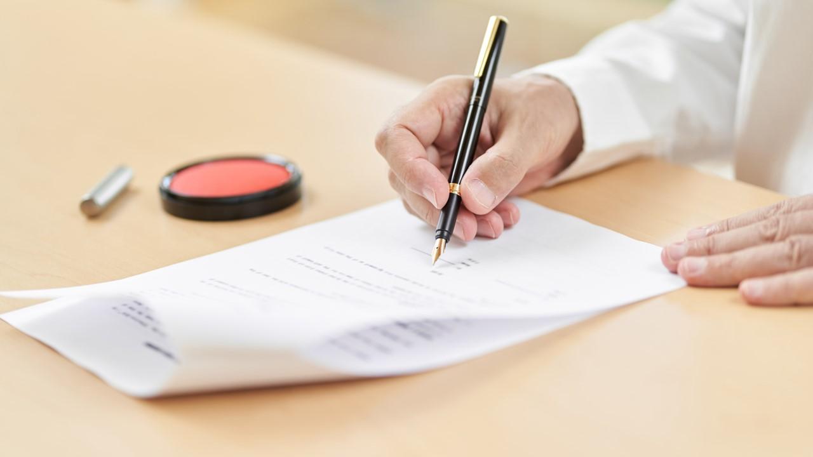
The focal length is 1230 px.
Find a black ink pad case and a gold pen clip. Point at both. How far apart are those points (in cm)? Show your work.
Black ink pad case: at (232, 188), depth ~ 66.9 cm
Gold pen clip: at (488, 44), depth ~ 65.2 cm
Gap across the image ~ 15.8 cm
Depth gap = 66.9 - 65.2 = 1.7 cm
Total distance = sqrt(gap across the image**2 + depth gap**2) = sqrt(15.8**2 + 1.7**2) = 15.9 cm
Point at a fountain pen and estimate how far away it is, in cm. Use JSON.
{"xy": [470, 129], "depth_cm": 62.3}
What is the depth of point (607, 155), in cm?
69.8
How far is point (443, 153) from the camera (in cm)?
67.1
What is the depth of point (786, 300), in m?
0.539
